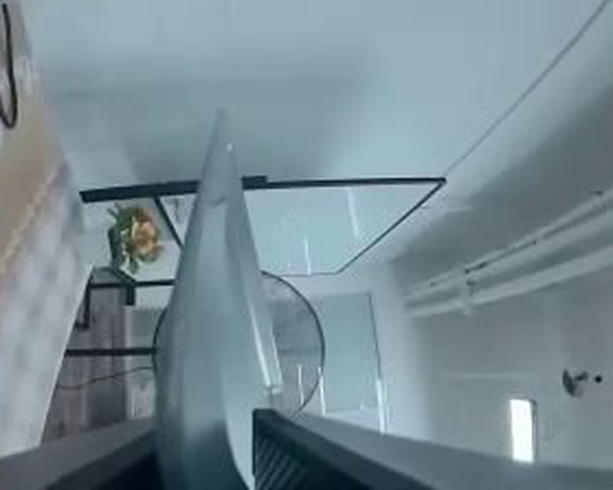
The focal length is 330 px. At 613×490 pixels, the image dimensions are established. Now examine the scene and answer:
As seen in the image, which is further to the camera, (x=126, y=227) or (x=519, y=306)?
(x=519, y=306)

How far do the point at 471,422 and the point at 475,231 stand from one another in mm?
1862

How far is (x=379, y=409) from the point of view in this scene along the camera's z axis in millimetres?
2915

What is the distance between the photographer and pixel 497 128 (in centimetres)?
135.5

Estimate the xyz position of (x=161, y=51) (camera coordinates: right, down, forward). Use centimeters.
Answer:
(-35.3, -51.1, 73.0)

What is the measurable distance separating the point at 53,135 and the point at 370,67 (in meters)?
0.87

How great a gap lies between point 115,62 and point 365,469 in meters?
0.98

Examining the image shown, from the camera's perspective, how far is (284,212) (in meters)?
1.10

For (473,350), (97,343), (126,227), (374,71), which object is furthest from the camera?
(473,350)

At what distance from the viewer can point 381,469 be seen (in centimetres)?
6.9

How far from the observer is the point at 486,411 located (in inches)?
116.15

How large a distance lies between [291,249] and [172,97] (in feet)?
2.79

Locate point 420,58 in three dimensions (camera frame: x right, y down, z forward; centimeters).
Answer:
(35.9, -54.8, 93.0)

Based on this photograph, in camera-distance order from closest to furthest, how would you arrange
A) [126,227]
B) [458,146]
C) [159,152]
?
[126,227] < [159,152] < [458,146]

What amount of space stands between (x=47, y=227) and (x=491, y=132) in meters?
1.61

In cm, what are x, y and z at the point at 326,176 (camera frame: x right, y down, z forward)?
(9.6, -31.5, 154.6)

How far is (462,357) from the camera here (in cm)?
324.9

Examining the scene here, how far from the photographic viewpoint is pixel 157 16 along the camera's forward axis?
24.87 inches

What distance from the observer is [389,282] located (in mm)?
3320

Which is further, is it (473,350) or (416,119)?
(473,350)

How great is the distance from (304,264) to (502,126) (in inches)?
45.47

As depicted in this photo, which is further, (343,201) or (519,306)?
(519,306)

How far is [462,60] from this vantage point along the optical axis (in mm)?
956
